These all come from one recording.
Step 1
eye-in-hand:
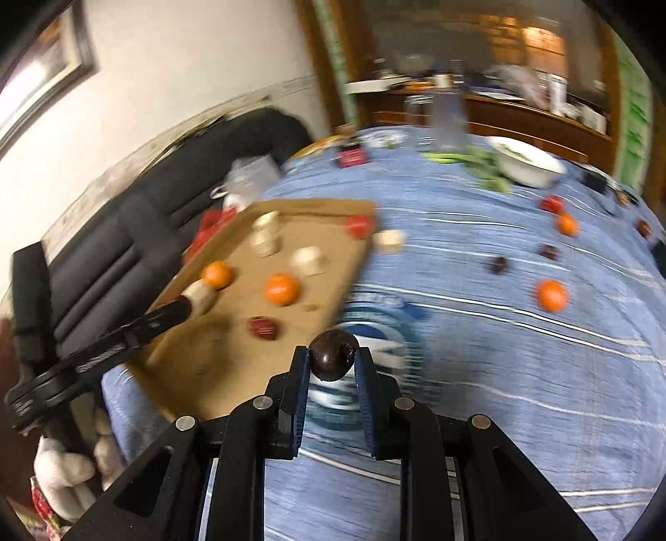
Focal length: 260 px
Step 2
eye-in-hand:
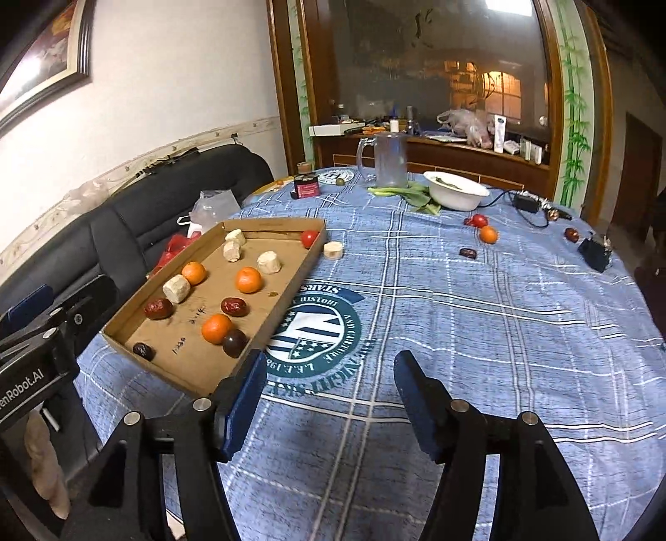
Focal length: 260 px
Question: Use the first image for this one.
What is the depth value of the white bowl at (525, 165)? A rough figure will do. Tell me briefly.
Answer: Its depth is about 282 mm.

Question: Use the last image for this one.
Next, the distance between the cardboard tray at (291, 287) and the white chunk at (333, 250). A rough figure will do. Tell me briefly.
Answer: It's about 103 mm.

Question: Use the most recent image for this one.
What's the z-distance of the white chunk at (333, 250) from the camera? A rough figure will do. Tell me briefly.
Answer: Estimated at 358 mm.

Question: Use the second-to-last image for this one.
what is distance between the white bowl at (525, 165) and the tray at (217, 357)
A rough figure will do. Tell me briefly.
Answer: Roughly 504 mm in a straight line.

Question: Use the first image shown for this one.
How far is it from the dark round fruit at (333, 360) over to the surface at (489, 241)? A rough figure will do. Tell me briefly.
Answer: They're about 252 mm apart.

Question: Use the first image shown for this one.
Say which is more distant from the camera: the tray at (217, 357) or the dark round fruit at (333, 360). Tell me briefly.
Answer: The tray is deeper.

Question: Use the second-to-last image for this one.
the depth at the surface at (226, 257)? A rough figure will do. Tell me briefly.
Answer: I'd say 341 mm.

